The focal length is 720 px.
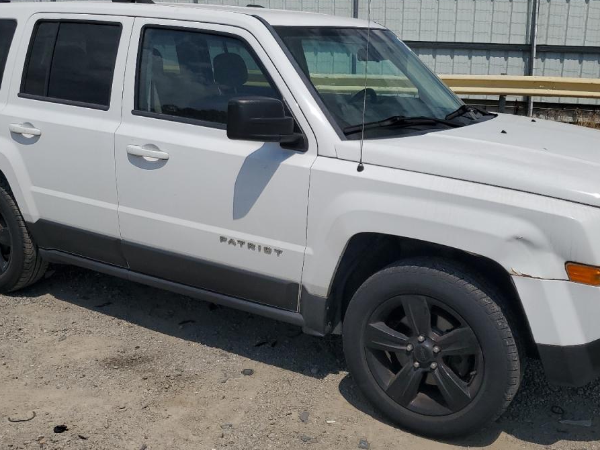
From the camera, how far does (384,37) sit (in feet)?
15.1

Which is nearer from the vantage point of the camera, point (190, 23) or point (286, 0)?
point (190, 23)

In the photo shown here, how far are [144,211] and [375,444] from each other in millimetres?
1840

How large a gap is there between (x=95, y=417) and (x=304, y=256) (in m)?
1.36

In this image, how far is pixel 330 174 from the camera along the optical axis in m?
3.52

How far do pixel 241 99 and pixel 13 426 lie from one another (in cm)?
199

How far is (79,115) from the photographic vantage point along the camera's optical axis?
172 inches

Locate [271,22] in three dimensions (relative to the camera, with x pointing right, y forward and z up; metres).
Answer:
(-0.16, 3.92, 1.11)

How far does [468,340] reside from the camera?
3.28 meters

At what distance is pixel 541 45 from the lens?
40.4 ft

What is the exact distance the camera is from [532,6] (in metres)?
12.2

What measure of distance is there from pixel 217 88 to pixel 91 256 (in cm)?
143

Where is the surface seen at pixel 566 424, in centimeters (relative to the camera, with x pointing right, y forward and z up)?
(137, 369, -103)

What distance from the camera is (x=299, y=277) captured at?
3.71m

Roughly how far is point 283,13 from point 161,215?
54.4 inches

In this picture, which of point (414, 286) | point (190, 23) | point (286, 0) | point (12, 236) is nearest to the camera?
point (414, 286)

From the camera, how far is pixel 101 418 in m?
3.69

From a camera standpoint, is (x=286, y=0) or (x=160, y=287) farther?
(x=286, y=0)

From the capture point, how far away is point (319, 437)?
355 centimetres

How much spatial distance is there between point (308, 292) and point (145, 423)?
3.49ft

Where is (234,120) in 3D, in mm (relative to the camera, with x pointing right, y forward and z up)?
(-314, 3405, 498)

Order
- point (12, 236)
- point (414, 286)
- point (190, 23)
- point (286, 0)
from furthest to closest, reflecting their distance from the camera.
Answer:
point (286, 0), point (12, 236), point (190, 23), point (414, 286)
